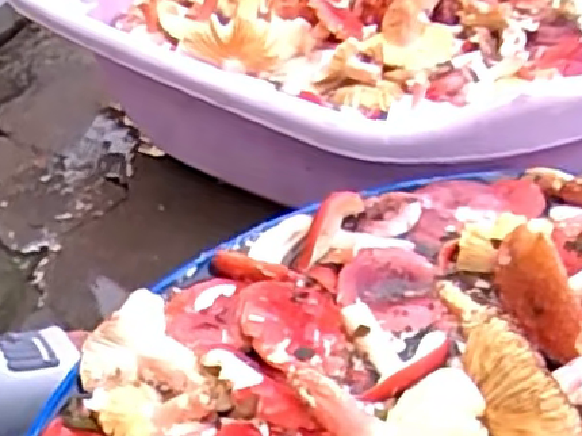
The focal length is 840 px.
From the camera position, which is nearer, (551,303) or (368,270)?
(551,303)

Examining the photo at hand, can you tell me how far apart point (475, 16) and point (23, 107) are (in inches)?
24.77

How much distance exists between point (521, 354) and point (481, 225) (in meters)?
0.147

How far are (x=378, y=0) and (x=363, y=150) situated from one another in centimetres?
24.7

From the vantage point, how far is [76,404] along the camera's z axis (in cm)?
45.5

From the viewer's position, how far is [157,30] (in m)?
0.913

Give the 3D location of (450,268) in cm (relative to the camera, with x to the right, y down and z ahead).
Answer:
(9.9, 3.2, 52.5)

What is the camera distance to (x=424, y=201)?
577 mm

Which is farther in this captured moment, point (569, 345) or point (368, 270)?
point (368, 270)

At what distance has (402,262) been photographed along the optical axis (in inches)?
20.86

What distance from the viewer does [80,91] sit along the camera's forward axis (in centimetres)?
117.8

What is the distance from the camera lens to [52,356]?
67.6cm

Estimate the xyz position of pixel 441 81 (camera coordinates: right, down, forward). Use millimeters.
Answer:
(143, -129, 802)

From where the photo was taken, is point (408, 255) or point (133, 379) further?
point (408, 255)

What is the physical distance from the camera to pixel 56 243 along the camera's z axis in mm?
904

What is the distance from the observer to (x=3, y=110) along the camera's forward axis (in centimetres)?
113.5

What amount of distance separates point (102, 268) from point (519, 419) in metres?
0.561

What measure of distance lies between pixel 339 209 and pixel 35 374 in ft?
0.956

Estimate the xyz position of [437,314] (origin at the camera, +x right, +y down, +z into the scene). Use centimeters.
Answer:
(8.6, 5.7, 49.3)

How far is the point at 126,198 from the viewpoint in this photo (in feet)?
3.125

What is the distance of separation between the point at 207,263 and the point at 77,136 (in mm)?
582
